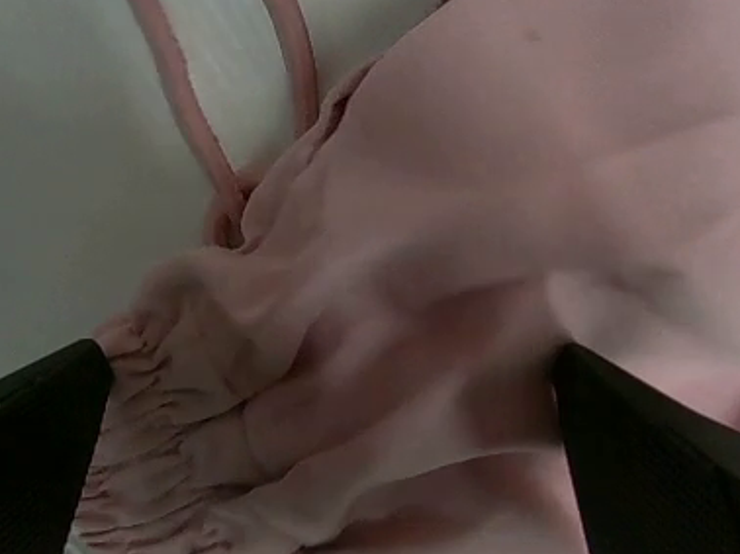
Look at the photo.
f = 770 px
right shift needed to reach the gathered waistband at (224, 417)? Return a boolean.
False
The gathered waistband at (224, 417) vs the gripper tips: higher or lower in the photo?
Lower
